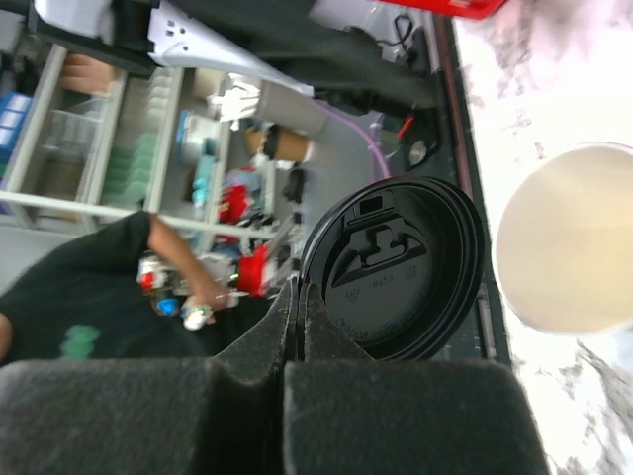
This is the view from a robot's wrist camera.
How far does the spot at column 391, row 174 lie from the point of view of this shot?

56.0 cm.

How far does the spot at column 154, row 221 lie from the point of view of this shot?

112.1 cm.

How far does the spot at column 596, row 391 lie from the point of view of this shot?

25.7 cm.

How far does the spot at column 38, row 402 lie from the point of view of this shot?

3.2 cm.

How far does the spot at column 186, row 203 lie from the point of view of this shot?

235.2 cm.

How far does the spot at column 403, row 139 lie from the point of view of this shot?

53.2 cm.

